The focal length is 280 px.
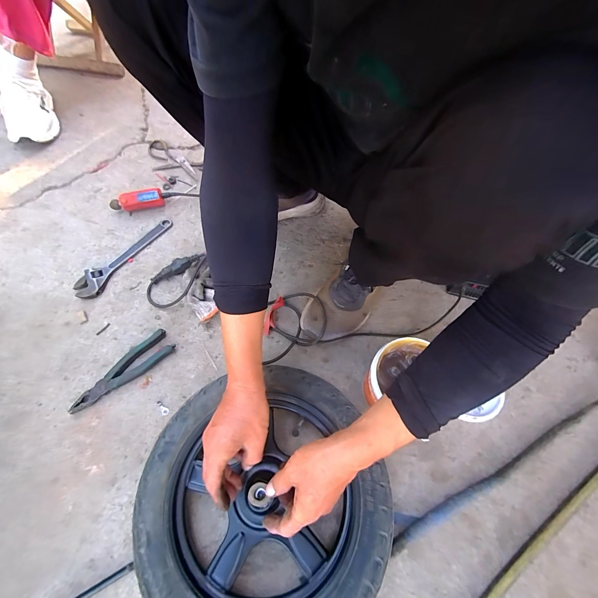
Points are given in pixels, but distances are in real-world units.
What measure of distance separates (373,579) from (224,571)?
190mm

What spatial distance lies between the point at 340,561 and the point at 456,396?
0.279m

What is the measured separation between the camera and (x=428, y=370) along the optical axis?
29.5cm

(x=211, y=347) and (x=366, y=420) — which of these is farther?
(x=211, y=347)

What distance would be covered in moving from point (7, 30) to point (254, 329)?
845 millimetres

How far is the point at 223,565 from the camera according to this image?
367 millimetres

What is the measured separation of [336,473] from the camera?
11.94 inches

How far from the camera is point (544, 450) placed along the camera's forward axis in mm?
467

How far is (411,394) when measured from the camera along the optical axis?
292 mm

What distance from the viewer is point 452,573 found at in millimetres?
399

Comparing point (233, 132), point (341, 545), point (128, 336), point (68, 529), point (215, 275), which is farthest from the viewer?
point (128, 336)

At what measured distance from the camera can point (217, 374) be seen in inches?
20.34

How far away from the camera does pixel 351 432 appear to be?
31.5 cm

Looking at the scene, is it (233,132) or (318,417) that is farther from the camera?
(318,417)

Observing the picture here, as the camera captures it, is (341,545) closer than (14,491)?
Yes

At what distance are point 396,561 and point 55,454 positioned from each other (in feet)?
1.803

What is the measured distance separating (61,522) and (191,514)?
188 millimetres

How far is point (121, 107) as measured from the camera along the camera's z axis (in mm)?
843

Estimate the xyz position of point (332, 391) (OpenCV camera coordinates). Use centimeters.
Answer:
(5.4, 14.8, 44.9)

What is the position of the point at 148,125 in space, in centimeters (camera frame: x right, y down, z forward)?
(-44.2, -50.9, 82.3)

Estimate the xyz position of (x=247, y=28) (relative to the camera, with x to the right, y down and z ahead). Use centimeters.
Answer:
(-3.8, -19.9, 20.7)

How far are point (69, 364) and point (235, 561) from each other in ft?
1.414

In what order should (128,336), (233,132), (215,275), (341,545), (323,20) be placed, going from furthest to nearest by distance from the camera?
1. (128,336)
2. (341,545)
3. (215,275)
4. (233,132)
5. (323,20)
